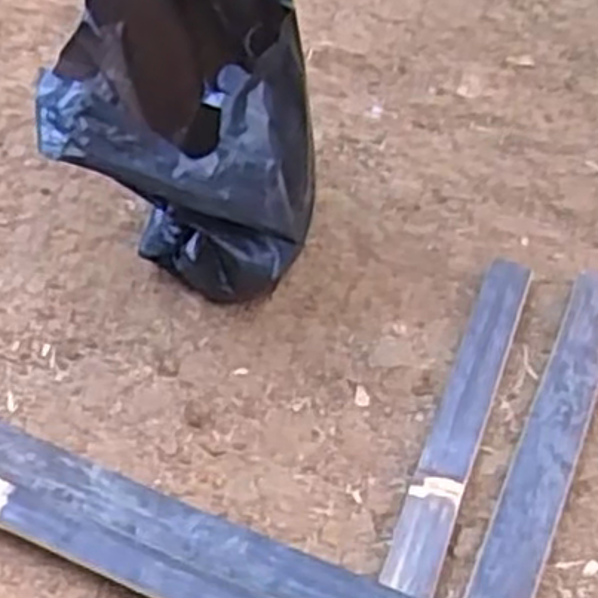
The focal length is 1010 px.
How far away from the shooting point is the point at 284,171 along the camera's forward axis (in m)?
0.607

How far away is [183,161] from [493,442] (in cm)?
23.8

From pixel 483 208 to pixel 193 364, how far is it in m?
0.233

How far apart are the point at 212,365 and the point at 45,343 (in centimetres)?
10.6

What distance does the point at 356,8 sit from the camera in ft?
2.819

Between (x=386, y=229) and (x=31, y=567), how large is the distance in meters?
0.314

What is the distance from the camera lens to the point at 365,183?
2.366 feet

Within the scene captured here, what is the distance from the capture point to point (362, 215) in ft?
2.296

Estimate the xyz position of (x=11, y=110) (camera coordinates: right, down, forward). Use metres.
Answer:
(-0.219, -0.144, 0.760)

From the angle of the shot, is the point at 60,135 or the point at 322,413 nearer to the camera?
the point at 60,135

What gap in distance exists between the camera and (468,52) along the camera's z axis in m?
0.823

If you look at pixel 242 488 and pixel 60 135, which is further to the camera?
pixel 242 488

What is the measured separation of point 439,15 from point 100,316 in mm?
418

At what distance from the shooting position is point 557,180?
718mm

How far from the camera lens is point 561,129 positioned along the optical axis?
752 millimetres

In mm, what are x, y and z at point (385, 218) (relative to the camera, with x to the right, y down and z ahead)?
(60, -56, 698)

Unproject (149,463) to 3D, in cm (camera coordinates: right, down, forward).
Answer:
(-8.5, 9.3, 57.8)

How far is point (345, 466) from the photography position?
57.8 centimetres

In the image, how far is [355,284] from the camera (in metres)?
0.664

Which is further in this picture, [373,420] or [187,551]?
[373,420]

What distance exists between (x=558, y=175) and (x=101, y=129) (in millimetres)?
359
